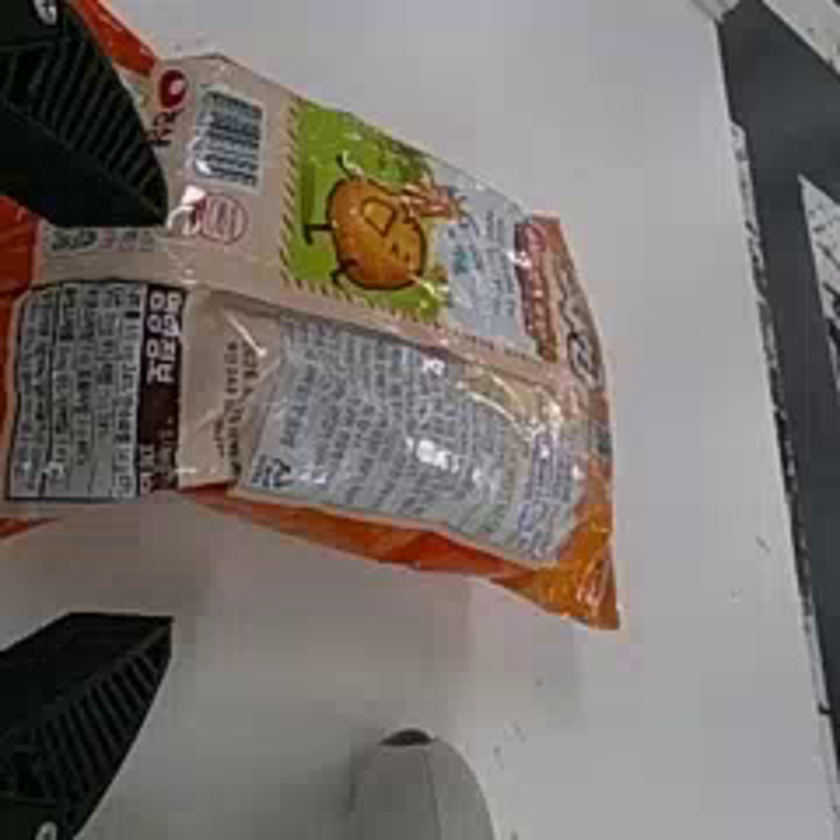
From which side should air be blown at the barcode at (229,117) to move it toward the photo's middle, left or right?
Left
To set a sponge in the same half of the image as the barcode at (229,117), should the robot put it in the left or right half?
Left
